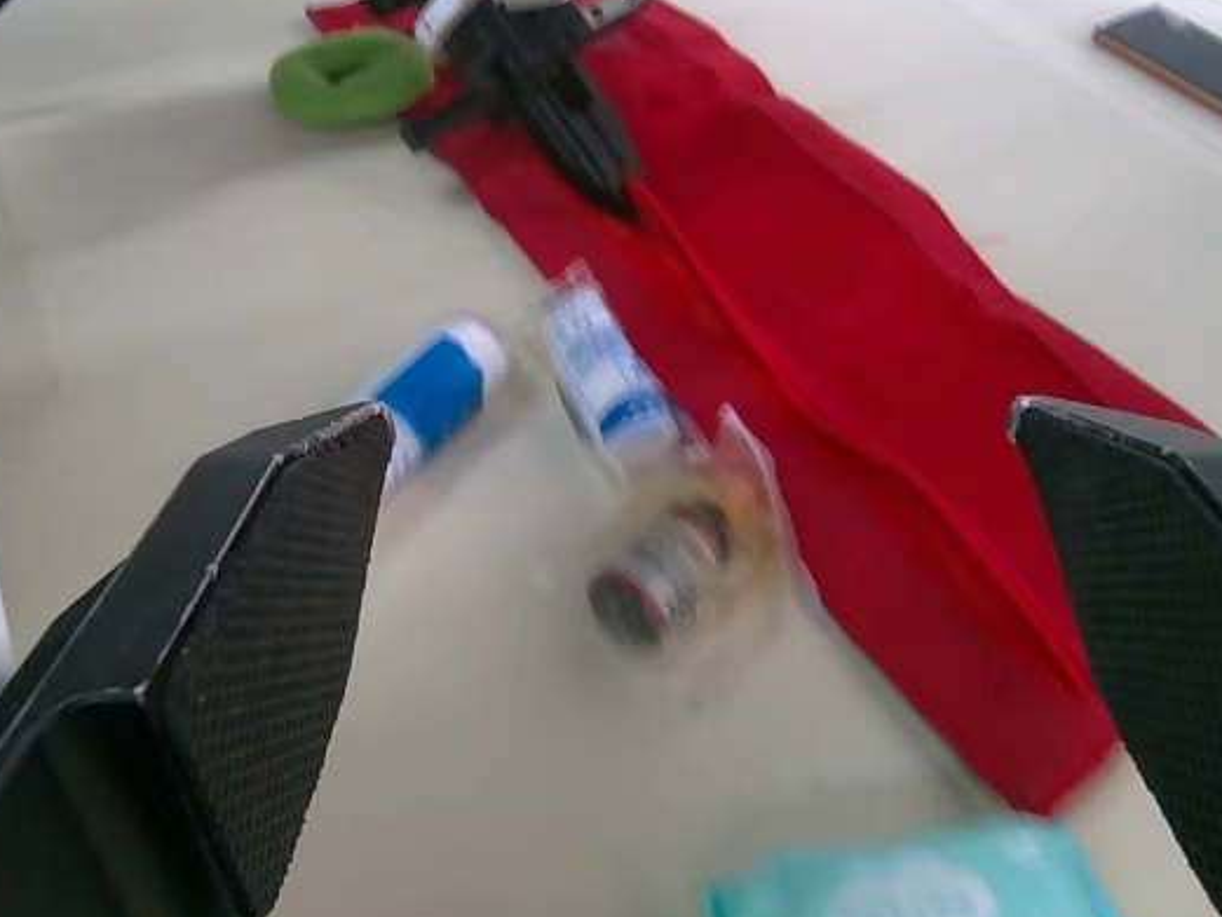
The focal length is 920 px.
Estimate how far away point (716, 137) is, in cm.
42.1
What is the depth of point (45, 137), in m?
0.40
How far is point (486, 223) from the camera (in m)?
0.39
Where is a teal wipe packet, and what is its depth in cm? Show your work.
Position in the image: (920, 911)
Edge pixels: (723, 881), (1101, 881)
Apparent size = 1101 - 723 = 378 px
Actual size: about 9.2 cm
Depth = focal length * actual size / apparent size = 920 * 9.2 / 378 = 22.4 cm
